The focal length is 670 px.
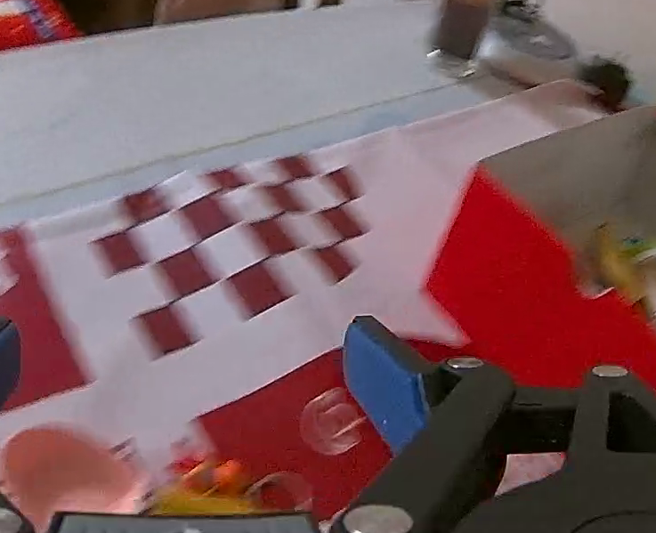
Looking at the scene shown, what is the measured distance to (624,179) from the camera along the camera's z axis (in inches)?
22.45

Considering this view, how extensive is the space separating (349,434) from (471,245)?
13.6 cm

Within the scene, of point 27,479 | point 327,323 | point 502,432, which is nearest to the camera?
point 502,432

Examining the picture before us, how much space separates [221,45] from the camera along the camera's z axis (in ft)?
2.015

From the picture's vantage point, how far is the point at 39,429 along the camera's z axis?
0.291 metres

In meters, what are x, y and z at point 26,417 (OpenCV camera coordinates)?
(-0.151, 0.083, 0.315)

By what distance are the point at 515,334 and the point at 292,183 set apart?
203mm

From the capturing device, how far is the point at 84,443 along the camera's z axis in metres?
0.295

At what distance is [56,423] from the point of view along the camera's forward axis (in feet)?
1.049

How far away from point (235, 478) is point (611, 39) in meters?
0.841

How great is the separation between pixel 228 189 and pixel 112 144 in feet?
0.329

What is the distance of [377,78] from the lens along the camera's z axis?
64.7cm

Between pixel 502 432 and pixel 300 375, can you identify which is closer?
pixel 502 432

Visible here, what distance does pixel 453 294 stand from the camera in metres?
0.435

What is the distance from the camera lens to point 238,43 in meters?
0.626

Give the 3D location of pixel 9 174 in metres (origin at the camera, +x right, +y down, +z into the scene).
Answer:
(-0.221, -0.061, 0.425)

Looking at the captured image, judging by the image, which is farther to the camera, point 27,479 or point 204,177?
point 204,177

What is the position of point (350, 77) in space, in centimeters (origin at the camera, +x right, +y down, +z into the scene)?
(2.5, -18.1, 63.4)

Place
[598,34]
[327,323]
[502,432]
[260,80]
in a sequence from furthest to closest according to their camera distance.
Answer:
[598,34], [260,80], [327,323], [502,432]

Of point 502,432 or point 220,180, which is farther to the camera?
point 220,180

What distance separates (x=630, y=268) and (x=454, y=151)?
19.8cm

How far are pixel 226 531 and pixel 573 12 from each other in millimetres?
1009

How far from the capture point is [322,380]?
38.1cm
